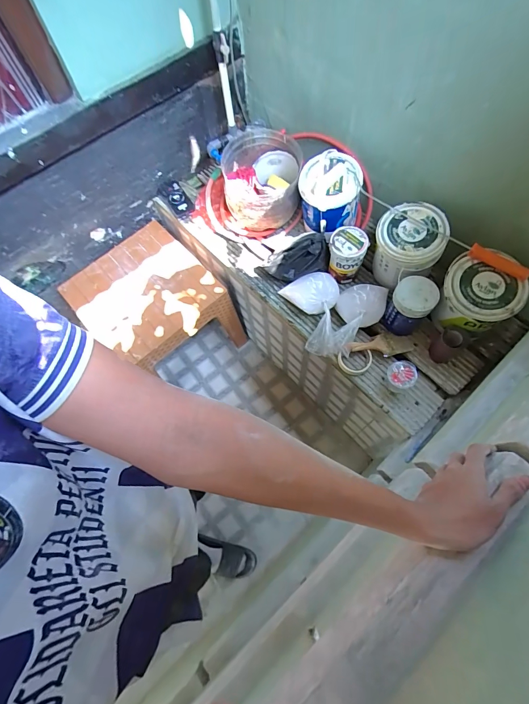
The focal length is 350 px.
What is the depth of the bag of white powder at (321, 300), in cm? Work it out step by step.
Endpoints: (305, 275), (344, 351)
Real size ~ 25.3 cm
Size in pixels = sqrt((344 - 305)**2 + (351 - 275)**2) = 85 px
Depth = focal length * real size / size in pixels = 350 * 25.3 / 85 = 104.2 cm
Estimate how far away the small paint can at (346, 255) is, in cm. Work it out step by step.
Endpoints: (348, 226), (348, 283)
Real size ~ 17.5 cm
Size in pixels = 283 - 226 = 57 px
Depth = focal length * real size / size in pixels = 350 * 17.5 / 57 = 107.5 cm
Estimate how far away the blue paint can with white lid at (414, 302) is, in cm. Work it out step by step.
Endpoints: (429, 278), (389, 332)
Real size ~ 19.1 cm
Size in pixels = sqrt((429 - 389)**2 + (332 - 278)**2) = 67 px
Depth = focal length * real size / size in pixels = 350 * 19.1 / 67 = 99.8 cm
